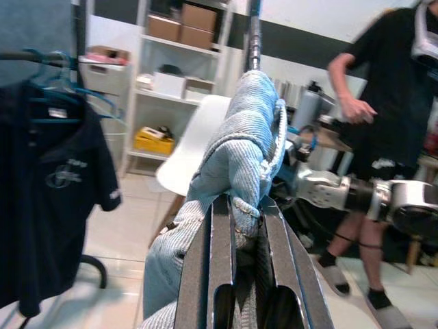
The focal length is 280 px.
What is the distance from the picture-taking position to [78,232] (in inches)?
33.58

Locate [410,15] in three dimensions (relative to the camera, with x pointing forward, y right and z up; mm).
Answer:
(1086, 746, 583)

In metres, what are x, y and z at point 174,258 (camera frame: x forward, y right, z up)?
(0.097, -0.016, -0.034)

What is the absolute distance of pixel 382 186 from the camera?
0.415 m

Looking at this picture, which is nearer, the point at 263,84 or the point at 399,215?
the point at 263,84

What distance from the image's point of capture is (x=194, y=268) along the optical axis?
0.232 feet

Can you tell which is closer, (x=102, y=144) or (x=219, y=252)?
(x=219, y=252)

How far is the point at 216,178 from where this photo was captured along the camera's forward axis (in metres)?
0.110

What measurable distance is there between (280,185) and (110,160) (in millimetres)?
590

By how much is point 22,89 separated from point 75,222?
0.395 metres

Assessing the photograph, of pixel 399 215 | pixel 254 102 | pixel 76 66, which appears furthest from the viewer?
pixel 76 66

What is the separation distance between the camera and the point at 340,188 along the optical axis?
0.420 metres

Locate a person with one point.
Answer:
(383, 102)

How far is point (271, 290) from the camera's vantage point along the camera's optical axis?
6.8 cm

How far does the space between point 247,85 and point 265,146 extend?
0.167 feet

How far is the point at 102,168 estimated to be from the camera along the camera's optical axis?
818mm

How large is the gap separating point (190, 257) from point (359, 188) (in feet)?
1.331

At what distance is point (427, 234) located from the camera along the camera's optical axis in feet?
1.181
